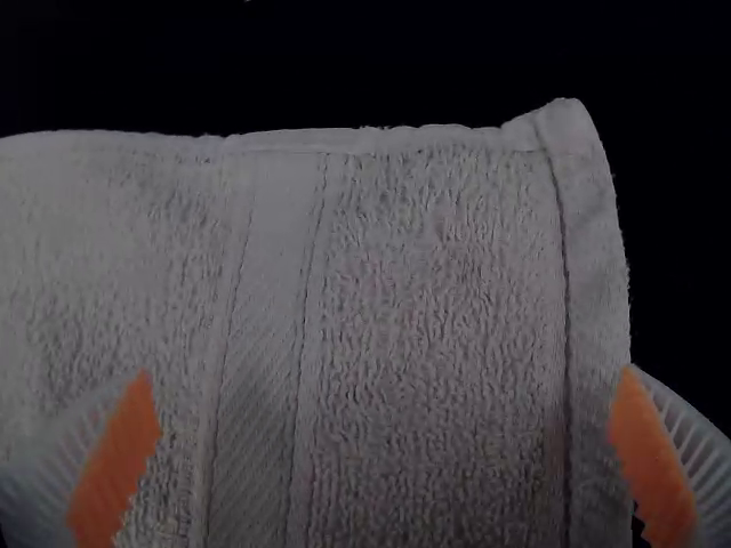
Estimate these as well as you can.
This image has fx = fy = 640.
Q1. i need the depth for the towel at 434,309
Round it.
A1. approximately 13 cm

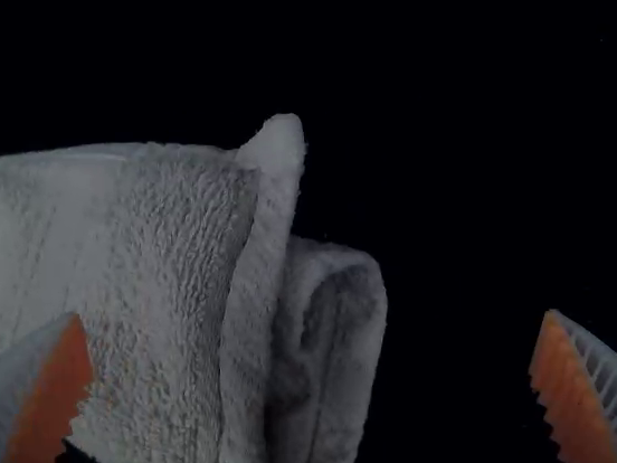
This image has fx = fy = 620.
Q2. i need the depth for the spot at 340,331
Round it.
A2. approximately 15 cm

